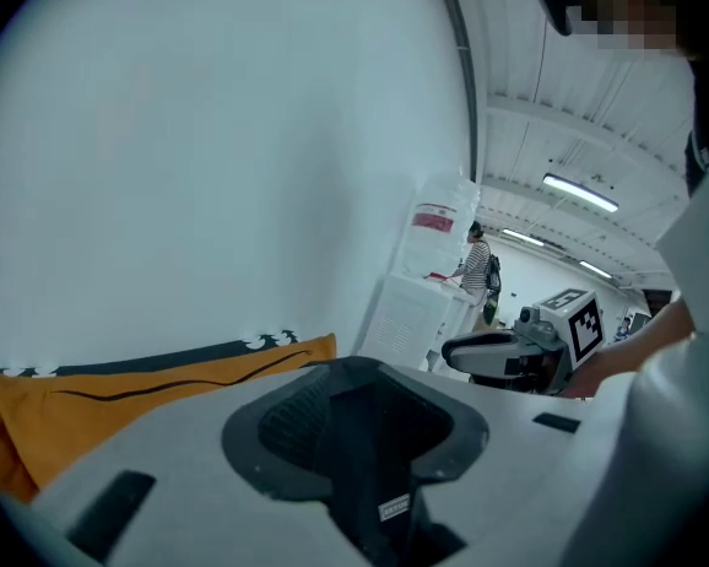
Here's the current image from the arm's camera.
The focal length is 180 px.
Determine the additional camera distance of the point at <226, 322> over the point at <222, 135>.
5 in
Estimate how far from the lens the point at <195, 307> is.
10 in
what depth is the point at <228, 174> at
9 in
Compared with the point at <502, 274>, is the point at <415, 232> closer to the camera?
yes
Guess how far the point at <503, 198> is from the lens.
118 in
